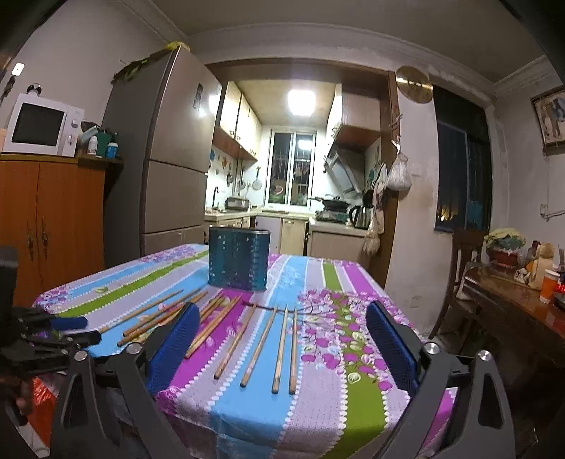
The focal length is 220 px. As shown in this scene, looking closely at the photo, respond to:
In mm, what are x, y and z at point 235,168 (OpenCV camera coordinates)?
(-783, -1212, 3478)

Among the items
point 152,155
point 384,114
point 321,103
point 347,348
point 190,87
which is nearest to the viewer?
point 347,348

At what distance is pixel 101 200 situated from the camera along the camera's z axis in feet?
2.593

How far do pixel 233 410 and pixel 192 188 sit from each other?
1.250 m

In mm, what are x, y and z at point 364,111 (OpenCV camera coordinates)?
(717, -1108, 1530)

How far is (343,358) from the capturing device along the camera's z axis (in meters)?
0.264

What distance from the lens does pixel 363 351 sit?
282mm

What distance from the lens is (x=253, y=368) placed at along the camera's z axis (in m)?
0.241

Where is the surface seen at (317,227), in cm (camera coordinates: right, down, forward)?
(29.2, -10.0, 172.4)

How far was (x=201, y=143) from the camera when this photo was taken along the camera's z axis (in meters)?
1.208

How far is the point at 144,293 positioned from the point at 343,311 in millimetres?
426

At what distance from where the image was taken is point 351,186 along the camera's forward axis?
2395 millimetres

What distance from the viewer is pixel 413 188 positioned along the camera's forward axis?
1317 mm

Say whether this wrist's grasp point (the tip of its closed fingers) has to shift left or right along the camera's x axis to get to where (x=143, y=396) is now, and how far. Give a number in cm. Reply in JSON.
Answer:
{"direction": "left", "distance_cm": 4.4}

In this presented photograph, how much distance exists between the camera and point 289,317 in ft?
1.270

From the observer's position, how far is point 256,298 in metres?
0.458

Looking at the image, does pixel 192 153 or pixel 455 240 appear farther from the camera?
pixel 455 240

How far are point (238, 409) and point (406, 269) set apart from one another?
157.1 centimetres

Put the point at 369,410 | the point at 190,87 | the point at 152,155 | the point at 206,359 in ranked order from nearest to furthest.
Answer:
the point at 369,410, the point at 206,359, the point at 152,155, the point at 190,87

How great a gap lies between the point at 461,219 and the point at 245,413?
2.020 metres

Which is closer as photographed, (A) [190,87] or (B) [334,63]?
(A) [190,87]

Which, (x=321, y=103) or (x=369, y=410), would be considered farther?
(x=321, y=103)

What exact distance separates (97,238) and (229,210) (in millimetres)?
2234

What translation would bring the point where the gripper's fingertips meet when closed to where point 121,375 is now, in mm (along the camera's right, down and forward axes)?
(-57, 11, -80)

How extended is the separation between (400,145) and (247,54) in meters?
1.419

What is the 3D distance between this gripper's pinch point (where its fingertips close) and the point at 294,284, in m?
0.438

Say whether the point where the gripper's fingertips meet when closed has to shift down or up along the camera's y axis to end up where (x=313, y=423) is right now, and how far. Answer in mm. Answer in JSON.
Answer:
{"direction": "down", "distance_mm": 143}
